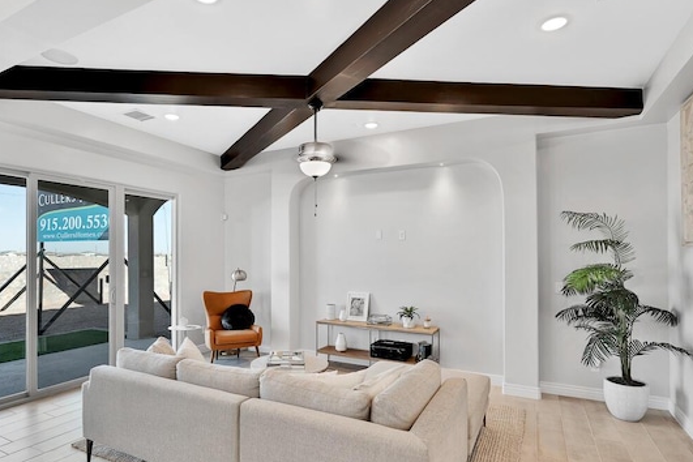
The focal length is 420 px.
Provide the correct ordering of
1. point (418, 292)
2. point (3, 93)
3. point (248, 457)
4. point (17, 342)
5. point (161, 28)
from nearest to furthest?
point (248, 457) → point (161, 28) → point (3, 93) → point (17, 342) → point (418, 292)

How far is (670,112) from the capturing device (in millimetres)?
3684

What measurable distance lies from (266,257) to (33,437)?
3434 millimetres

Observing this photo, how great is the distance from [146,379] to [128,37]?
2.19 meters

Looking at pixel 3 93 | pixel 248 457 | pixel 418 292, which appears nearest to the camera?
pixel 248 457

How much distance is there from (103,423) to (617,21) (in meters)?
4.05

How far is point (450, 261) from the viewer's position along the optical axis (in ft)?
15.8

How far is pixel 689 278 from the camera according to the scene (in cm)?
340

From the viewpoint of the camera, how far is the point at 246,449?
6.83 feet

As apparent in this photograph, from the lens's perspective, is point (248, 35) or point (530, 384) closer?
point (248, 35)

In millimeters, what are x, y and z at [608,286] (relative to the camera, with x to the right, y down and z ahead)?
(2215, 475, 3634)

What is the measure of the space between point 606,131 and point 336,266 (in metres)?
3.26

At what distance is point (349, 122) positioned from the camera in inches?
176

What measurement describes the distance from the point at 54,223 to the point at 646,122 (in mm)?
5776

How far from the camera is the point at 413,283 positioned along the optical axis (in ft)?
16.4

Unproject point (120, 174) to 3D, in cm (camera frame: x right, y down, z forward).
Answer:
(-267, -67, 479)

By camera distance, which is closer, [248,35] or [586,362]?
[248,35]

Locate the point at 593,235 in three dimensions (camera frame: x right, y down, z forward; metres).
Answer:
(2.37, 0.05, 4.15)

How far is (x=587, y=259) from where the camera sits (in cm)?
416

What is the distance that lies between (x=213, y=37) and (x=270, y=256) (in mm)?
3632

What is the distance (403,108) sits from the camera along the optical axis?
356 centimetres

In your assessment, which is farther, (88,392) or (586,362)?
(586,362)

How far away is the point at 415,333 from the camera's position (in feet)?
15.3
